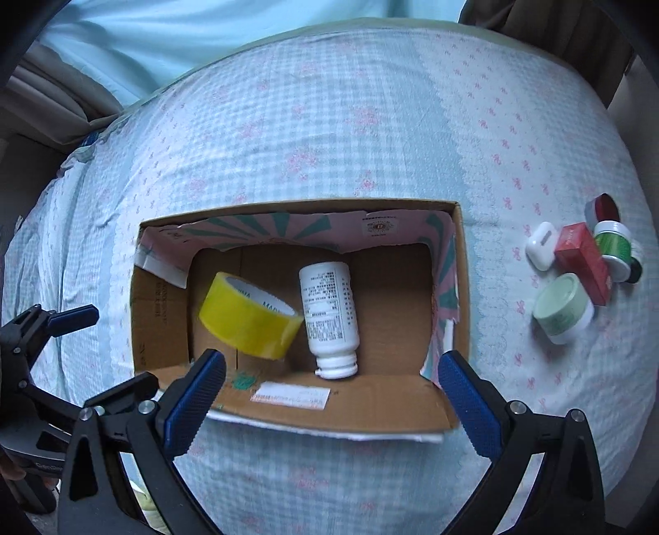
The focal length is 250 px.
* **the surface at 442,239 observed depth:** 19 cm
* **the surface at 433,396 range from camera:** 19 cm
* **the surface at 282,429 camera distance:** 17 cm
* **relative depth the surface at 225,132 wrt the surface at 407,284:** 8 cm
